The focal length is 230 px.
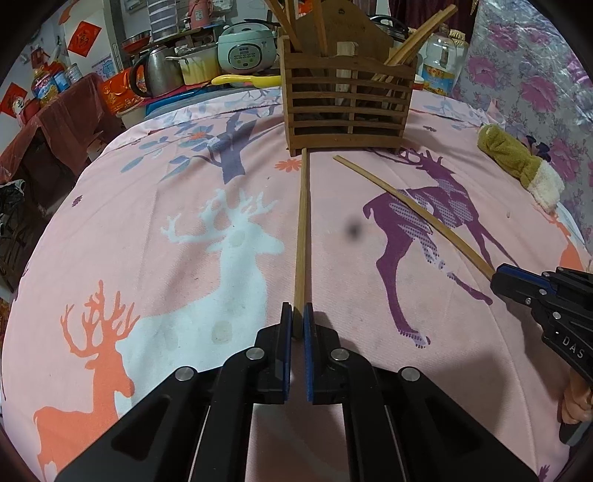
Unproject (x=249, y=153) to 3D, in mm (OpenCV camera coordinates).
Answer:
(-55, -113, 240)

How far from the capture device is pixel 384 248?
0.16 m

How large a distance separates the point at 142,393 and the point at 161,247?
4.44 inches

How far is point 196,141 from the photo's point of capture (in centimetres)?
27.3

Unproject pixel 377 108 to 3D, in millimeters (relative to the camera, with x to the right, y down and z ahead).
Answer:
(89, -161, 206)

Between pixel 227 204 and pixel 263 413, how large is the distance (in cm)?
16.0

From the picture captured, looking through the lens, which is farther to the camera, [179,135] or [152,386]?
[179,135]

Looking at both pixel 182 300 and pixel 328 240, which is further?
pixel 328 240

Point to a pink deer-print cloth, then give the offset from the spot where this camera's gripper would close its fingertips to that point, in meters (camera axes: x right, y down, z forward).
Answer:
[185, 193], offset (-0.110, -0.093, 0.069)

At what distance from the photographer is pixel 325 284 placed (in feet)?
0.47

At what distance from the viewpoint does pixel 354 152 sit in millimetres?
243

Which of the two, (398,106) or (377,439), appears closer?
(377,439)

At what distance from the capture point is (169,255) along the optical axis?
0.511 feet

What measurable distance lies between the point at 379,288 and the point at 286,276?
61mm

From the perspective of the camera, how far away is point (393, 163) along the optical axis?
9.13 inches

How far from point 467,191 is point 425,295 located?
0.533 ft

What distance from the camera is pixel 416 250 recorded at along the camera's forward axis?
15.8cm

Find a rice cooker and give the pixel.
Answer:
[246,48]

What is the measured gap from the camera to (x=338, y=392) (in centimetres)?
6.7
